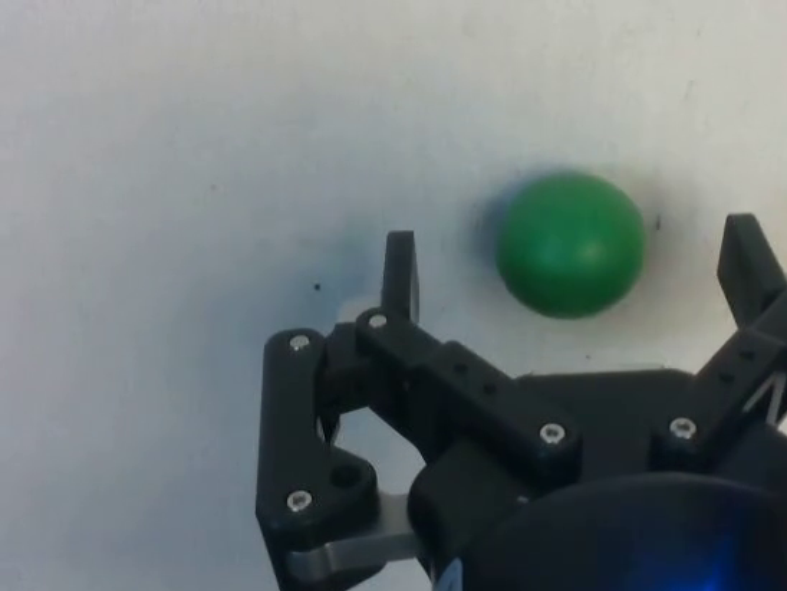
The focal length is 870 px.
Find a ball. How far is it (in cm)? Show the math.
Pixel: (569, 242)
Opposite edges: (498, 269), (643, 218)
Size in the image = sqrt((643 - 498)^2 + (269 - 218)^2) = 154 px
True size: about 4.4 cm
Depth = focal length * true size / size in the image = 870 * 4.4 / 154 = 24.9 cm
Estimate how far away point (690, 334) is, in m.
0.303
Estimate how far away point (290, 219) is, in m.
0.277
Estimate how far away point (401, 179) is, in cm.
26.8
